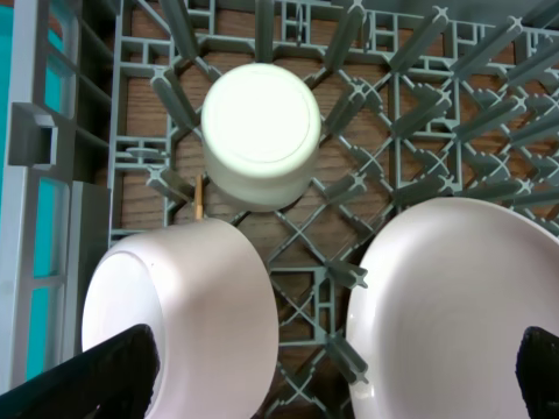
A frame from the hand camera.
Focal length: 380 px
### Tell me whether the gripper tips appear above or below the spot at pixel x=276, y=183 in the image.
below

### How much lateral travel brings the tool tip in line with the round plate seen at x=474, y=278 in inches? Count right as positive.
+2.7

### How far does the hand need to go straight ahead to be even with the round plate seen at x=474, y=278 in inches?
3.4

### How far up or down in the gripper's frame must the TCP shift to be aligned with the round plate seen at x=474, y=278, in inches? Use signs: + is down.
+1.6

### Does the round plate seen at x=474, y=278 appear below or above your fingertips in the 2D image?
above

